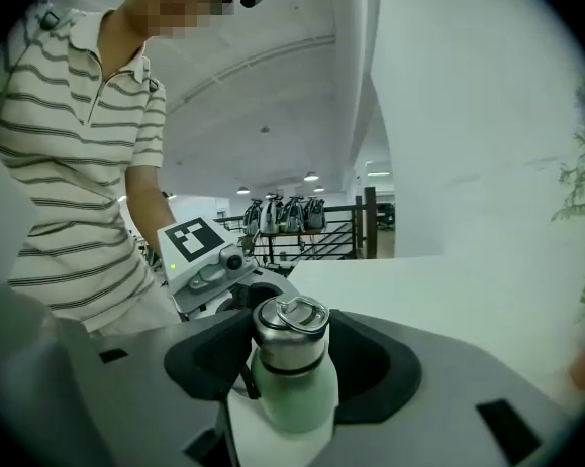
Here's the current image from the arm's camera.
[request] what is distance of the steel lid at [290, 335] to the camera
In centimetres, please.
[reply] It's 8.9 centimetres away.
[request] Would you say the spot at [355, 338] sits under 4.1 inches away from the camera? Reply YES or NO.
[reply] YES.
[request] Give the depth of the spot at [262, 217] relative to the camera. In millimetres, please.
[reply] 1935 millimetres from the camera.
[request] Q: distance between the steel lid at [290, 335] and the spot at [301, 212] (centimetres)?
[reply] About 186.7 centimetres apart.
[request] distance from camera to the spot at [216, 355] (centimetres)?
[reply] The spot at [216, 355] sits about 6.5 centimetres away.
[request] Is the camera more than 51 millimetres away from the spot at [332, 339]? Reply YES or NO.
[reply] YES.
